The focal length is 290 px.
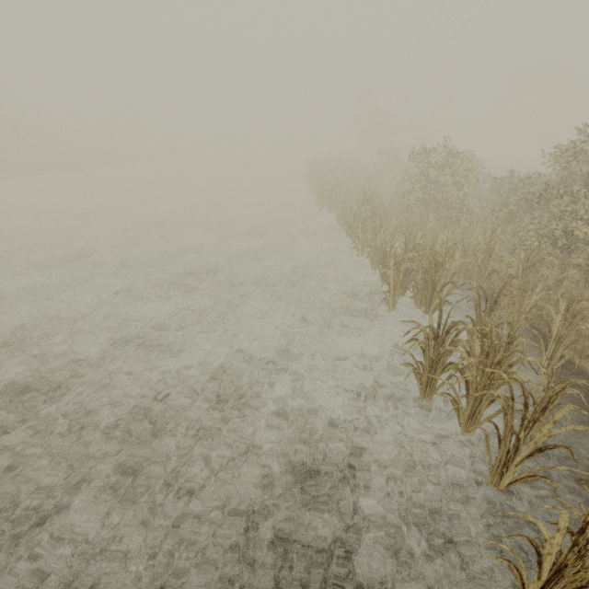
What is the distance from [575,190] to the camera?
7.00m

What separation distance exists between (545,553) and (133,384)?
5741 millimetres

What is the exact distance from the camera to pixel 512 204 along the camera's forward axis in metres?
9.16

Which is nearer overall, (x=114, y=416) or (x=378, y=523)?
(x=378, y=523)

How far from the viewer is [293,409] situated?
4828mm

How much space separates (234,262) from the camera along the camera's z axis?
10.3 m

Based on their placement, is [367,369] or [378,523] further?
[367,369]

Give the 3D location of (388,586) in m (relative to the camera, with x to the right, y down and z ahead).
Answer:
(0.94, 2.92, 2.94)

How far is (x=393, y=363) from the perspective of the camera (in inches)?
227

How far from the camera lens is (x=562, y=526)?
2244 mm

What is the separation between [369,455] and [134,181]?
32.8 m

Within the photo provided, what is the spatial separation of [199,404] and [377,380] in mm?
3162

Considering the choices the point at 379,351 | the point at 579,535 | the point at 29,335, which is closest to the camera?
the point at 579,535

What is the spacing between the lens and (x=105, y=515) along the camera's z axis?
3471 millimetres

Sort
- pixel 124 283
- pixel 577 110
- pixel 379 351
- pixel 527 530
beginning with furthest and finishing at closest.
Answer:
pixel 577 110 → pixel 124 283 → pixel 379 351 → pixel 527 530

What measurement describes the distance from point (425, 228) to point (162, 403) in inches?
359

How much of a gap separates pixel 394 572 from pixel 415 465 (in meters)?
1.27

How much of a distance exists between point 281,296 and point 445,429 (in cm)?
497

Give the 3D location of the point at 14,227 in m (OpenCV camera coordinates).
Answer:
(-13.56, -3.23, 14.25)

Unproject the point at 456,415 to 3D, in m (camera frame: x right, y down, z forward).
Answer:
(2.58, 1.93, 4.71)

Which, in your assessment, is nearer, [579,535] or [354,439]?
[579,535]

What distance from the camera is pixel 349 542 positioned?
3256 mm

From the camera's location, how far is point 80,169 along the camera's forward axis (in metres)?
33.1
